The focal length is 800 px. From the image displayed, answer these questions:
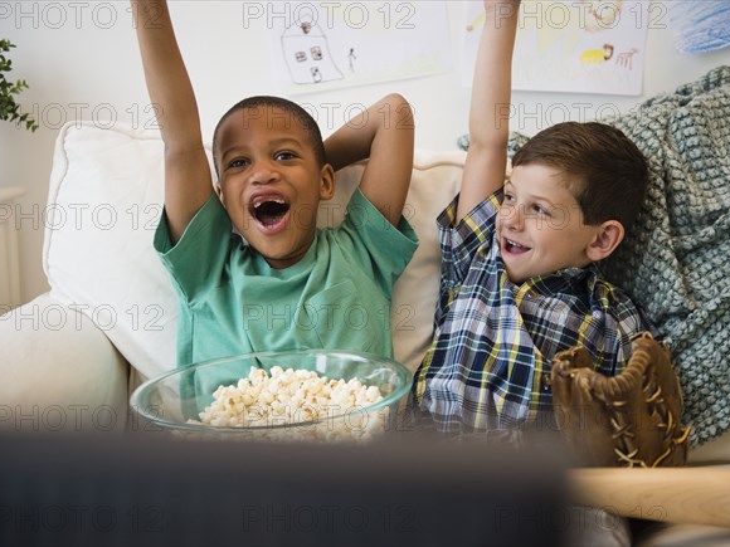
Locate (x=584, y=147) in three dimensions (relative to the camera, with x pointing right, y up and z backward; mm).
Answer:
(344, 197, -1258)

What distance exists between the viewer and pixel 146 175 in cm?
136

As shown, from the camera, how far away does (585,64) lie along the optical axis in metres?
1.78

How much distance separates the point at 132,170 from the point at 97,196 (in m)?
0.07

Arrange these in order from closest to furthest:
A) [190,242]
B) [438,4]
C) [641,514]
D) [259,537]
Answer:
[259,537]
[641,514]
[190,242]
[438,4]

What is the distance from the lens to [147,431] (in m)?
0.25

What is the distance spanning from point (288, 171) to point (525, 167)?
38cm

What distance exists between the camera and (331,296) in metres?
1.25

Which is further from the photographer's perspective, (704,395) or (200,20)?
(200,20)

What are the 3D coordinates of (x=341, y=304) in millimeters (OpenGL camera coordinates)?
(-36, -49, -1253)

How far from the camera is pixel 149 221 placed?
4.36 feet

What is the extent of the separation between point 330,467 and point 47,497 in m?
0.08

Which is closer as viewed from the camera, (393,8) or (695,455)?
(695,455)

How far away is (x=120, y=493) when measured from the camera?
226 mm

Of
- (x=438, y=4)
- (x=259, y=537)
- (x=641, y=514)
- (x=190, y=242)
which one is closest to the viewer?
(x=259, y=537)

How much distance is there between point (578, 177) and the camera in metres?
1.26

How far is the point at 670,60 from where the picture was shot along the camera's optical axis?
179 centimetres

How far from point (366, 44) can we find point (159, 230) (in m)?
0.77

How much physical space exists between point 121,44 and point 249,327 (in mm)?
884

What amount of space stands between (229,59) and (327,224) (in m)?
0.60

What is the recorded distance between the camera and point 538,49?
177 cm

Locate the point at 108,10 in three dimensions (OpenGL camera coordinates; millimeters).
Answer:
(-570, 586, -1790)

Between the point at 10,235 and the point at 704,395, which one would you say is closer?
the point at 704,395
